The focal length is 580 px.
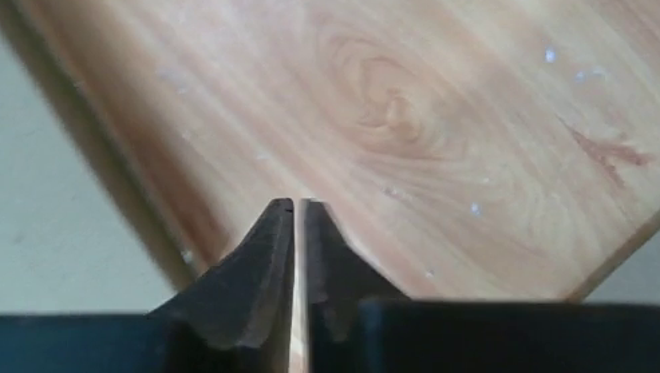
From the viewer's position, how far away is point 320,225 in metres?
0.122

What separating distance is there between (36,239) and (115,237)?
0.032m

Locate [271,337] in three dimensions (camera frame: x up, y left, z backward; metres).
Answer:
(-0.019, 0.008, -0.074)

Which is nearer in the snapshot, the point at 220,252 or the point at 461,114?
the point at 461,114

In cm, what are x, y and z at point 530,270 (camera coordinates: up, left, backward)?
(-2.8, -6.7, -19.8)

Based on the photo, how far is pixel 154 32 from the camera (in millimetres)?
189

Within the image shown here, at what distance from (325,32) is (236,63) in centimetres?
3.2

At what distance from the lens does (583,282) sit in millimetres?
197

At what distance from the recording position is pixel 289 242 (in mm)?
113

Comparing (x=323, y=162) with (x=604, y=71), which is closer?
(x=604, y=71)

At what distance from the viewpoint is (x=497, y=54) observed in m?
0.173

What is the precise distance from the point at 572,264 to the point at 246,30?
0.131 m

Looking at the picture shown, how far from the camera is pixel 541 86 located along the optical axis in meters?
0.175

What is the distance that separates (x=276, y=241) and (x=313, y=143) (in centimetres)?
8.8

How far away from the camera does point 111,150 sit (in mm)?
199

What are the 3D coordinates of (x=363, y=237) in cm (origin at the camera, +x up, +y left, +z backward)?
(-1.7, -1.1, -20.5)

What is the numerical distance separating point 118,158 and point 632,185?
0.555 ft

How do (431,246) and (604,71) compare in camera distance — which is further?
(431,246)

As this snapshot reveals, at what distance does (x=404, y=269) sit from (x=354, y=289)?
121 mm

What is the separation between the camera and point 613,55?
0.168m

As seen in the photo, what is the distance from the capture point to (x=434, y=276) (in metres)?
0.205
